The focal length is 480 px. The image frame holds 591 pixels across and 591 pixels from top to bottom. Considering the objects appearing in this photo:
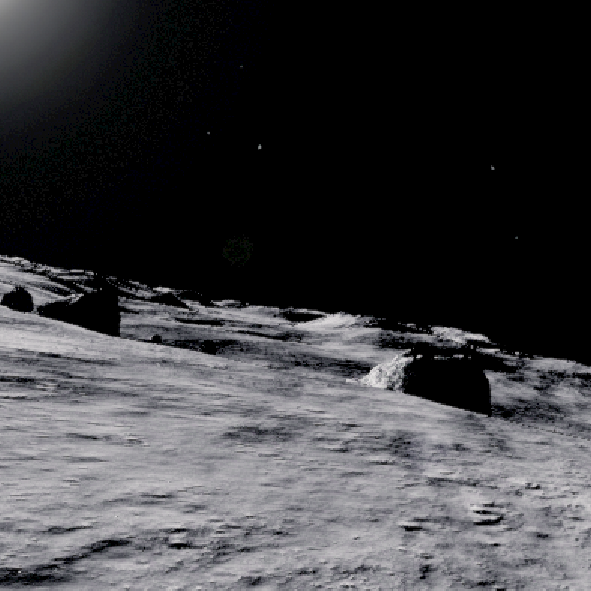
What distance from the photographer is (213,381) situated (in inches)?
1342

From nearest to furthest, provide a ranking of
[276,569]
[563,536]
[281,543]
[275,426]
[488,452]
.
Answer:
[276,569] → [281,543] → [563,536] → [275,426] → [488,452]

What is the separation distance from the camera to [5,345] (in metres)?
33.5

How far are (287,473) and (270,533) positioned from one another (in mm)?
5196

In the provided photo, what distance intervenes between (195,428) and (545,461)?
19.4 metres

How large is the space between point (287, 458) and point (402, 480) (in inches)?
179

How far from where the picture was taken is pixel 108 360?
115 feet

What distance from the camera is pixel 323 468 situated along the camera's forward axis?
17.6 metres

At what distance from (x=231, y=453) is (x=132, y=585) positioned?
9.58m

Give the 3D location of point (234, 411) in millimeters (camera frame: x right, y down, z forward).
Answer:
(-3205, 6418, 25425)

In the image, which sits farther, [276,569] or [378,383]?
[378,383]

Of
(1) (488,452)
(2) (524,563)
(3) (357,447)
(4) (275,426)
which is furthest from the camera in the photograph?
(1) (488,452)

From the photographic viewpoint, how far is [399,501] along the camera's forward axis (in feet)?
49.7

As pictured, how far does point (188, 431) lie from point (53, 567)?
1159 centimetres

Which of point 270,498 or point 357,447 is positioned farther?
point 357,447

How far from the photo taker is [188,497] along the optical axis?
12651 millimetres

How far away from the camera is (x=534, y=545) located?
42.9ft

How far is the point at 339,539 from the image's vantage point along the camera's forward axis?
1141 centimetres

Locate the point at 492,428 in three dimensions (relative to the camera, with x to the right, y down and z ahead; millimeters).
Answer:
(14680, 10062, 34104)

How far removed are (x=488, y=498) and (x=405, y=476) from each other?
3169 mm

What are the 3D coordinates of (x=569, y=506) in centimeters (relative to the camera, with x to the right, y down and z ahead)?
(1085, 843, 1774)

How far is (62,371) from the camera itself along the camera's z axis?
28.1m

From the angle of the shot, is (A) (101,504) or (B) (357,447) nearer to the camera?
(A) (101,504)
